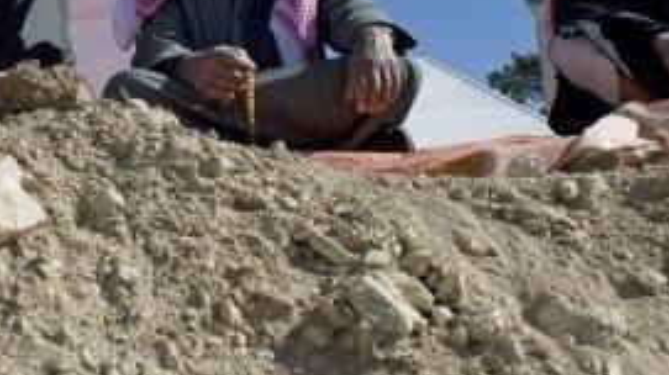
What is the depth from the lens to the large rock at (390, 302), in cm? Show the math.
Edges: (355, 275), (408, 336)
True size across the line of sight ≈ 14.2 cm
Size in the image = √((408 − 355)² + (336 − 275)²) = 81 px
Focal length ≈ 1790 px
Depth = focal length × true size ÷ size in the image = 1790 × 14.2 ÷ 81 = 313.8 cm
